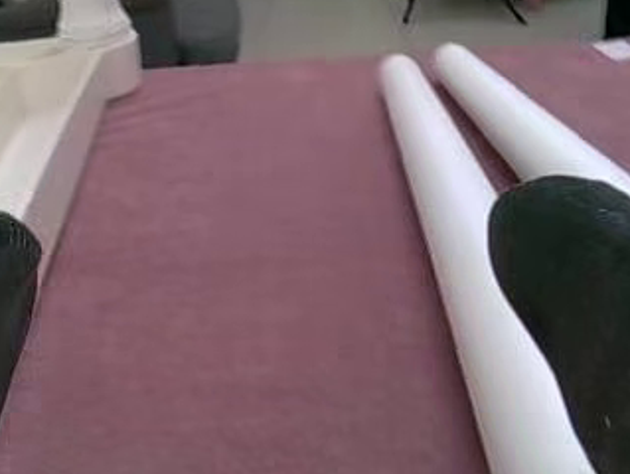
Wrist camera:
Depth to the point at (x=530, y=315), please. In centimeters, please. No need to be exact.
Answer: 10 cm.
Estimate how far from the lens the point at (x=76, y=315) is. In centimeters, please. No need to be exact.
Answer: 30 cm.
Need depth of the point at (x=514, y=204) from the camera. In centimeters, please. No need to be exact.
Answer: 10 cm.
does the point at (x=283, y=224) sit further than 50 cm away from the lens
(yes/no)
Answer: No.
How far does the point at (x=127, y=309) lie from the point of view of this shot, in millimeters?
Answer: 302 mm.
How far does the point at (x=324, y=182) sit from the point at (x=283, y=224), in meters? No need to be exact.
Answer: 0.05 m.
